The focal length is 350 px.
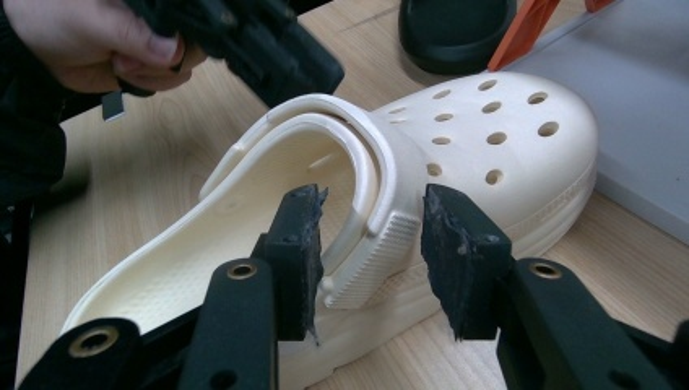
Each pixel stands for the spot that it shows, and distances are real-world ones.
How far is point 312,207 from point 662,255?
7.04 inches

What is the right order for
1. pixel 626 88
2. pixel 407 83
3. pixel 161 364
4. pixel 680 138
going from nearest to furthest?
1. pixel 161 364
2. pixel 680 138
3. pixel 626 88
4. pixel 407 83

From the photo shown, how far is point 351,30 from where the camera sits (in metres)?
0.355

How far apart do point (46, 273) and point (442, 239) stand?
10.69 inches

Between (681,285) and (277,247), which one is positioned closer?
(277,247)

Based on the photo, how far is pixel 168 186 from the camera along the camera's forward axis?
0.867 ft

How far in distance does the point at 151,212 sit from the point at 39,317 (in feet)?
0.288

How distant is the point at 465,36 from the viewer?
0.881 ft

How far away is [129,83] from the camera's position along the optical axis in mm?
215

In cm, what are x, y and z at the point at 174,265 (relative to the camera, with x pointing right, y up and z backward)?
(-8.2, -3.4, -17.1)

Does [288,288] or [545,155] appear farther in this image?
[545,155]

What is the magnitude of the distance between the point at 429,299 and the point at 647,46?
0.820ft

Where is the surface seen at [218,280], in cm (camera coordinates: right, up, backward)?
(-2.4, -1.6, -6.7)

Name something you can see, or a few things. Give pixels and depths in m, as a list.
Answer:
- folded strap (390, 179): 0.100 m

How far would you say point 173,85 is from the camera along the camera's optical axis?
21.8 cm

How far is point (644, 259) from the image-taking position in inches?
6.60

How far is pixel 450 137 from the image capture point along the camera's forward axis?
155 mm

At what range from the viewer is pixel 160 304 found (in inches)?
6.59
